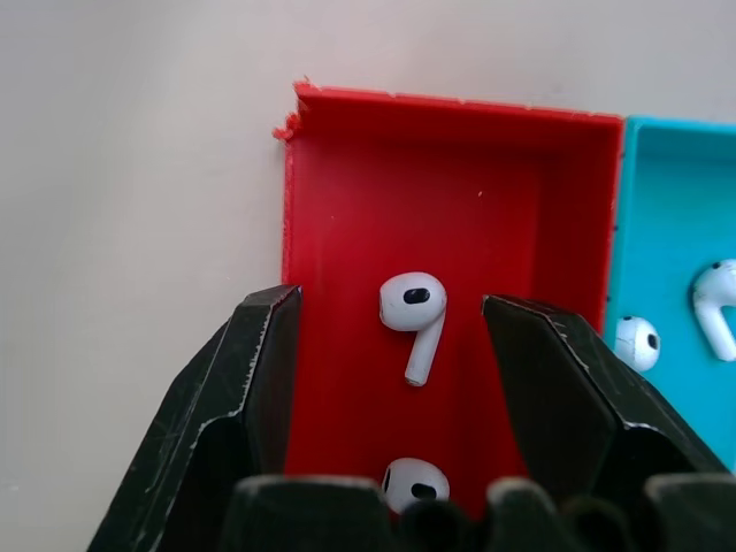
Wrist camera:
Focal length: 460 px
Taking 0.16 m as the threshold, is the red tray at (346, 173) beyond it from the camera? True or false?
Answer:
false
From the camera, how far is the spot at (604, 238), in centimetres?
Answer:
10.0 cm from the camera.
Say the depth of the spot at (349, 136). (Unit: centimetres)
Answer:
Looks like 12.0 cm.
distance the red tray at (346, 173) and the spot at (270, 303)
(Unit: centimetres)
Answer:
About 5.3 cm.
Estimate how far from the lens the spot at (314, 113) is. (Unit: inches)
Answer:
4.2 in from the camera.
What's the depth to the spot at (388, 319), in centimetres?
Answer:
About 11.5 cm from the camera.
